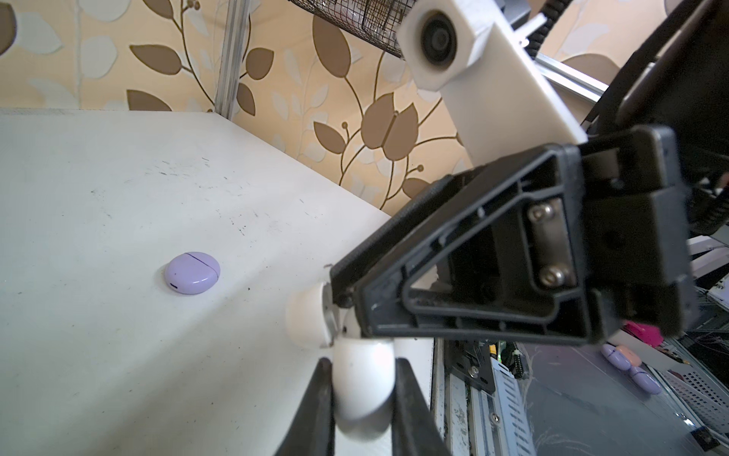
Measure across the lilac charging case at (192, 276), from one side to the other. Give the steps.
Actual span: about 4.5 cm
Edge pixels: (192, 252), (192, 294)
Apparent span = 294 - 252 = 42 px
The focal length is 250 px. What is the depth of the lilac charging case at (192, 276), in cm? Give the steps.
Distance = focal length * actual span / apparent span = 250 * 4.5 / 42 = 26.8 cm
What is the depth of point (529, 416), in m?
0.329
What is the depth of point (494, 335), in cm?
8.4
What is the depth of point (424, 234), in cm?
8.2
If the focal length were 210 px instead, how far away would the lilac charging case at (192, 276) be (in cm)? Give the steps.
Distance = focal length * actual span / apparent span = 210 * 4.5 / 42 = 22.5 cm
